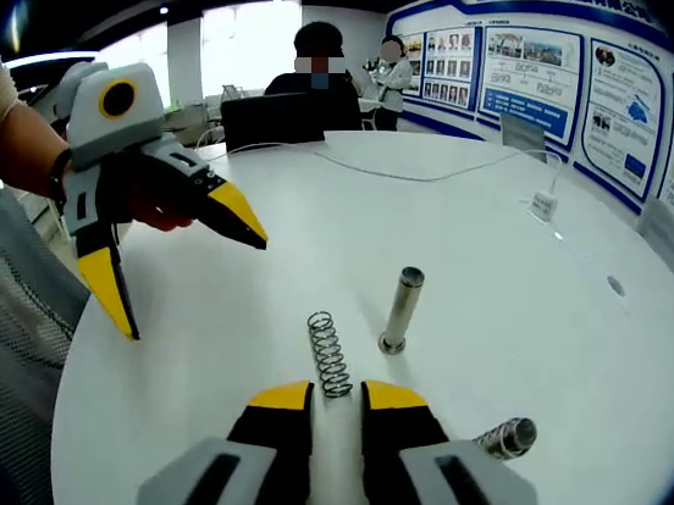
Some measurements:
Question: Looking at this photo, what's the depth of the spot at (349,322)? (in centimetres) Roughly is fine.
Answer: 16 centimetres

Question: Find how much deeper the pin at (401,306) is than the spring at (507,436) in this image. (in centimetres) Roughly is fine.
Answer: 7 centimetres

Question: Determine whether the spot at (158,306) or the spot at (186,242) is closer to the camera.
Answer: The spot at (158,306)

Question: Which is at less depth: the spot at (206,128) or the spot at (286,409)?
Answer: The spot at (286,409)

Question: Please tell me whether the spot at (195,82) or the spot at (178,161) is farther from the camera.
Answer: The spot at (195,82)

